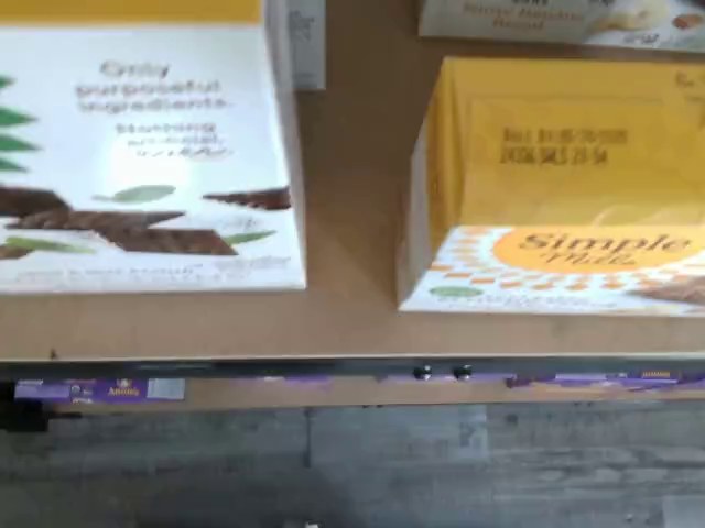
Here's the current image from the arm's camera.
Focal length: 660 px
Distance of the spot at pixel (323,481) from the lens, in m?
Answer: 0.969 meters
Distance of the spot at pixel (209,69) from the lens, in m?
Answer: 0.109 meters
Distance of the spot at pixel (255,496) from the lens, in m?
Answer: 0.962 meters
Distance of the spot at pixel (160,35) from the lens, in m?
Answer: 0.099 meters
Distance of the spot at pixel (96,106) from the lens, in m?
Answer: 0.118 meters
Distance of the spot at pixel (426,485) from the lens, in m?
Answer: 0.972 meters
